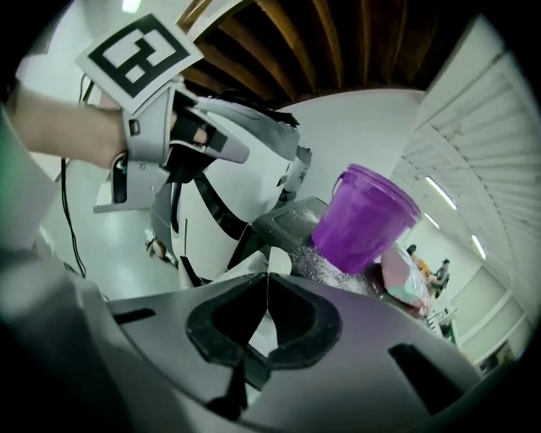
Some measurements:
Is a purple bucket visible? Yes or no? Yes
